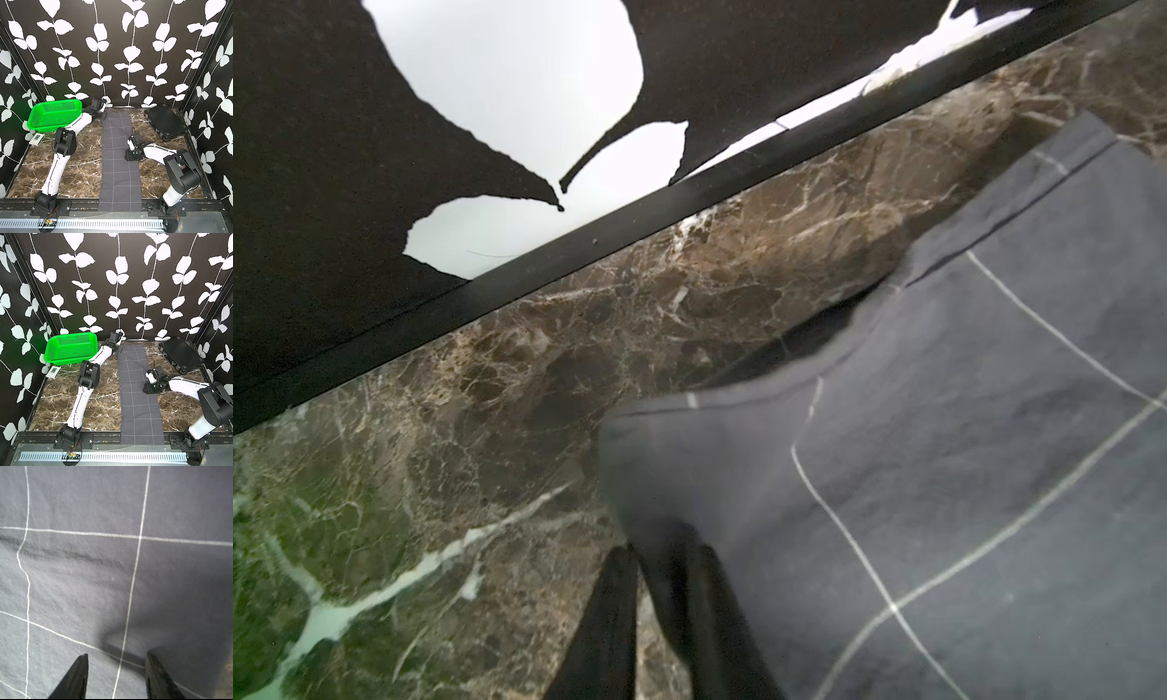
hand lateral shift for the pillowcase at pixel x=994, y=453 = Right by 92 mm
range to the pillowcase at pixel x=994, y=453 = 111 mm
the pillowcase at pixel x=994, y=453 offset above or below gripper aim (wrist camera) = Up by 11 mm
